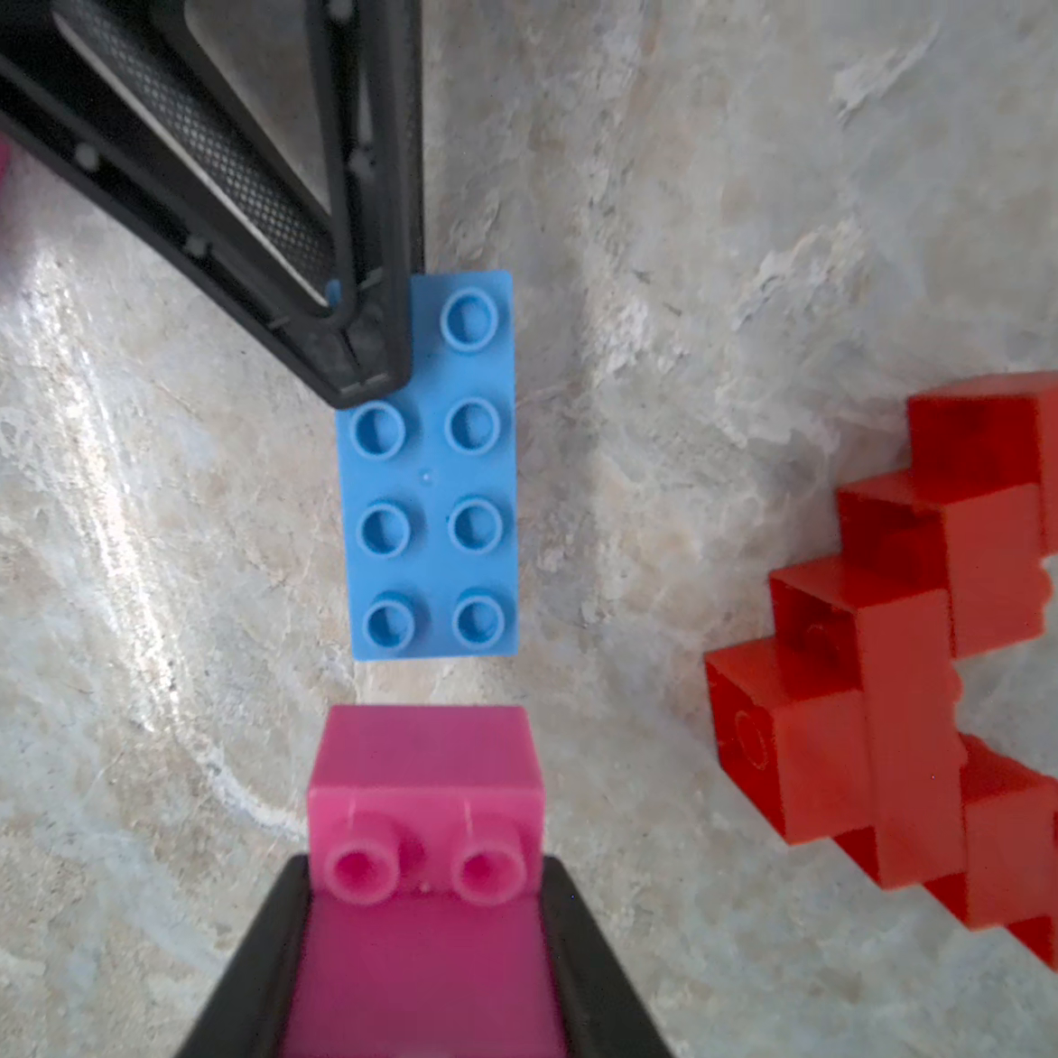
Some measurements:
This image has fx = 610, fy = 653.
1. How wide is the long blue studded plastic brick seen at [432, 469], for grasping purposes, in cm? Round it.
It measures about 3 cm.
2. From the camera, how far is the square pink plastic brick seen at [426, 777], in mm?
About 82 mm from the camera.
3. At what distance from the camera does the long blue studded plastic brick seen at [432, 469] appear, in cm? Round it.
Depth: 11 cm.
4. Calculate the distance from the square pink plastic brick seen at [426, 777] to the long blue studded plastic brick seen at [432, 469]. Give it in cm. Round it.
About 5 cm, straight-line.
